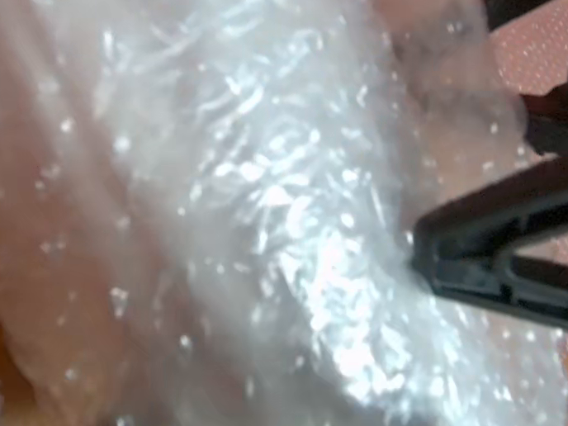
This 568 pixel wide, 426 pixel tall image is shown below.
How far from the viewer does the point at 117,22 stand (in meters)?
0.068

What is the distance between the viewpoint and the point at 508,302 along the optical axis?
10.4 centimetres

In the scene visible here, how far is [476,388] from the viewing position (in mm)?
115

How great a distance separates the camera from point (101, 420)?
9.7 centimetres

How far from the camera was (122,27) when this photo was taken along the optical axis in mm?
68

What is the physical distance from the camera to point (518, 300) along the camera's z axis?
0.342 feet

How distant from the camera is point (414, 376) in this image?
106 mm

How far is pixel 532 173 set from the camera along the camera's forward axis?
92mm

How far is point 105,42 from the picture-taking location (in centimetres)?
6.8
